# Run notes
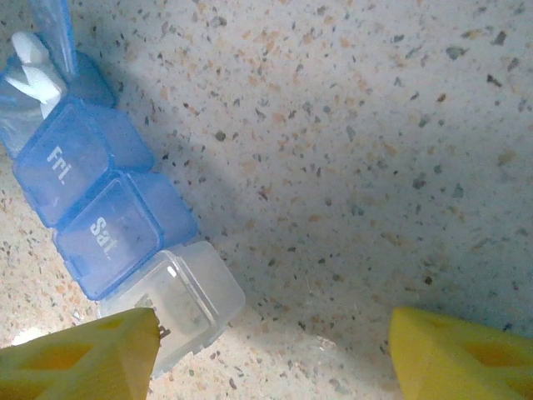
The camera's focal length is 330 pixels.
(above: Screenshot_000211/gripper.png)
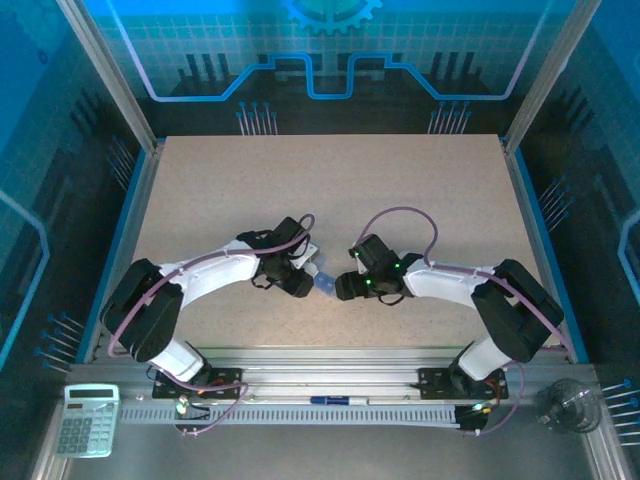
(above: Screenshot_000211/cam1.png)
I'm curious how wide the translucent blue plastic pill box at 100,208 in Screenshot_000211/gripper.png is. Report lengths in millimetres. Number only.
26
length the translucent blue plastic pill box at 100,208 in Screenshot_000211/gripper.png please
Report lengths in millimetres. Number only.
44
